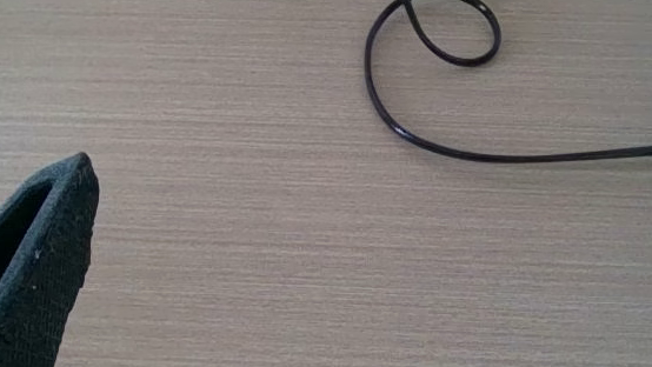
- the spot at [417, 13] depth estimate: 417 millimetres
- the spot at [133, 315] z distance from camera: 301 millimetres
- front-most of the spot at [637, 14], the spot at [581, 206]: the spot at [581, 206]
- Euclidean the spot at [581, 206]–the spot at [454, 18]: 133 millimetres
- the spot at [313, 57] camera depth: 395 millimetres
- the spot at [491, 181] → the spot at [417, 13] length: 119 millimetres
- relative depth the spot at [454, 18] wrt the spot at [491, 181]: 69 millimetres
